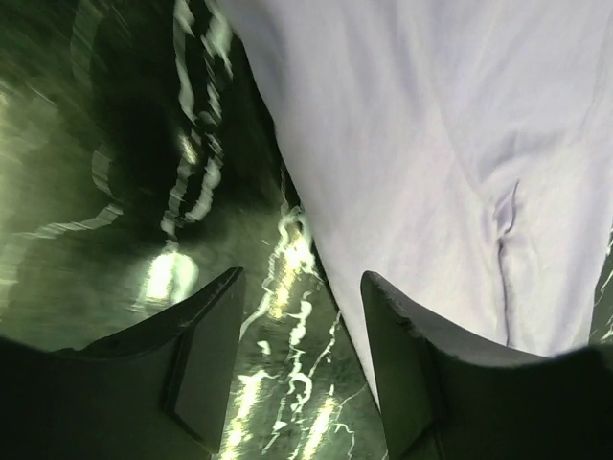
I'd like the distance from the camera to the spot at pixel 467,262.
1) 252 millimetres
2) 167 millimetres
1
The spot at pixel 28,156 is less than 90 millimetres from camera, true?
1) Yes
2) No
2
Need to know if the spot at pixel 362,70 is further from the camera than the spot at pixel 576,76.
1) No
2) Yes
1
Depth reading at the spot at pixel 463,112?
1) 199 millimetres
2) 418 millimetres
1
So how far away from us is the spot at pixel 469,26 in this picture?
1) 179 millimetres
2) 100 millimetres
1
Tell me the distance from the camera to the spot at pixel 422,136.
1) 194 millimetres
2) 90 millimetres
1
